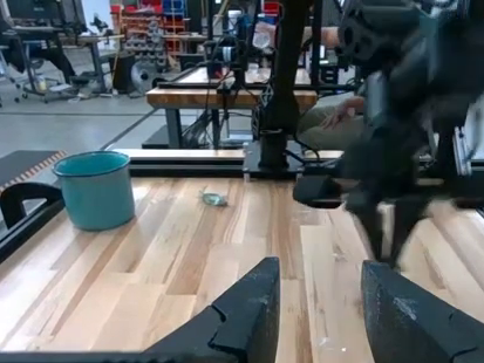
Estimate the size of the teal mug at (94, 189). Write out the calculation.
Real size ~ 12.8 cm
Edge pixels: (90, 153), (99, 230)
Apparent size = sqrt((99 - 90)**2 + (230 - 153)**2) = 78 px
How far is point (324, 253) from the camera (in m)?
0.543
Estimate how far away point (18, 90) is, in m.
5.382
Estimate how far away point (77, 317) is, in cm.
42.0
